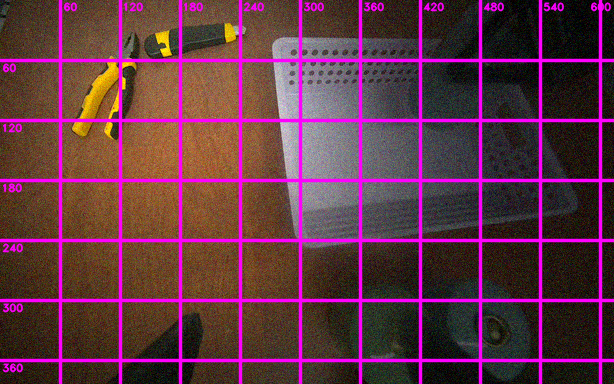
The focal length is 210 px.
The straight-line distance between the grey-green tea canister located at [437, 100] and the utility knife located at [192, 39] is 371 millimetres.
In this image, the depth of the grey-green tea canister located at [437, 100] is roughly 230 millimetres.
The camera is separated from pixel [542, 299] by 302 millimetres.
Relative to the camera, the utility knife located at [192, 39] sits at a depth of 347 millimetres.
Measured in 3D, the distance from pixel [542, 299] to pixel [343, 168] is 329 millimetres.
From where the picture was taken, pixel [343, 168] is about 323 millimetres away.
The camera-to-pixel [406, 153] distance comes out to 343 millimetres.
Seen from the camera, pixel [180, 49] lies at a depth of 346 millimetres.
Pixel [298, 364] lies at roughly 244 millimetres from the camera.
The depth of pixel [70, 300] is 236 millimetres.
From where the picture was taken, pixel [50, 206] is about 263 millimetres away.
